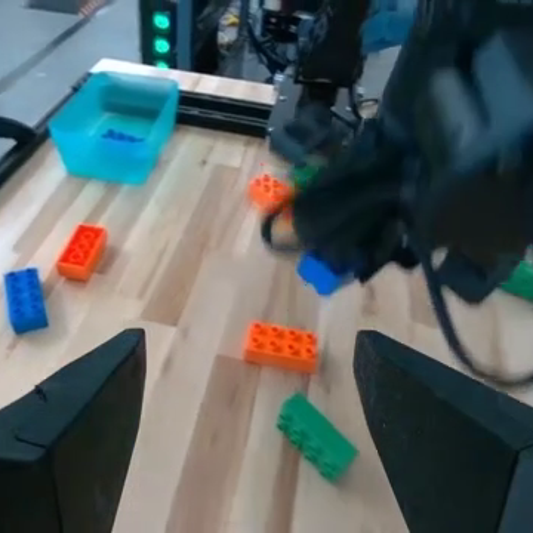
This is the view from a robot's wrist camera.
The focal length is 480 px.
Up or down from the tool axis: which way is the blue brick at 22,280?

Move the gripper down.

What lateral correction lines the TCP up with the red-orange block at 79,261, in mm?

It's 148mm left.

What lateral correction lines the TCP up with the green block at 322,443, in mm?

It's 69mm right.

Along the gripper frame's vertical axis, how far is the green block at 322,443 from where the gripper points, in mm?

Shift 186mm down.

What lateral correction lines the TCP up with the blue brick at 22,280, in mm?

It's 196mm left.

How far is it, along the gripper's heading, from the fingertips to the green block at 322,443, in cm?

Approximately 19.4cm.

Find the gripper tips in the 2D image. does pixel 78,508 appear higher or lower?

Pixel 78,508 is lower in the 2D image.

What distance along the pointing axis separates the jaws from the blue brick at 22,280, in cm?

Approx. 33.3cm.

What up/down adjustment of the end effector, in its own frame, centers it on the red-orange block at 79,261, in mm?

It's 100mm down in the gripper's frame.

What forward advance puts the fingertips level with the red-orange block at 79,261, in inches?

Roughly 14.2in ahead of the tips.

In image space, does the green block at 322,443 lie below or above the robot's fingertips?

In the picture, the green block at 322,443 is below the robot's fingertips.

